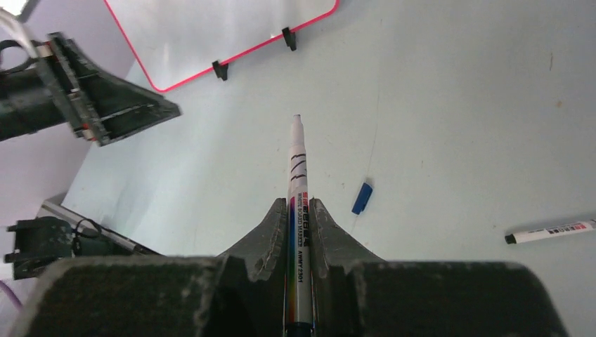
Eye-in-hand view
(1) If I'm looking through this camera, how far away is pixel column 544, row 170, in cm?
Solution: The camera is 32.6 centimeters from pixel column 544, row 170.
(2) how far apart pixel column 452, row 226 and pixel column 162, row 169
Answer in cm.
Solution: Straight line: 50.7 centimeters.
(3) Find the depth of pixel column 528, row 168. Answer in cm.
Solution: Maybe 33.3 centimeters.
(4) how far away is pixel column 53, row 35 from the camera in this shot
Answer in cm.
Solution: 24.1 centimeters, roughly.
